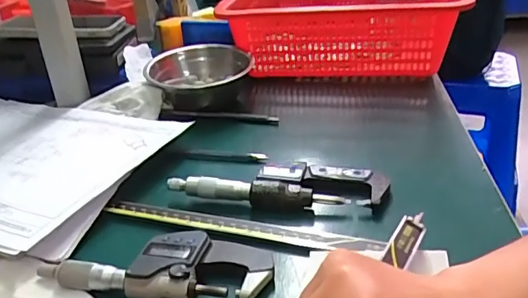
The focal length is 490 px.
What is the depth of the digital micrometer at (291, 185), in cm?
42.4
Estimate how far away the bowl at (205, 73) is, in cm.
59.0
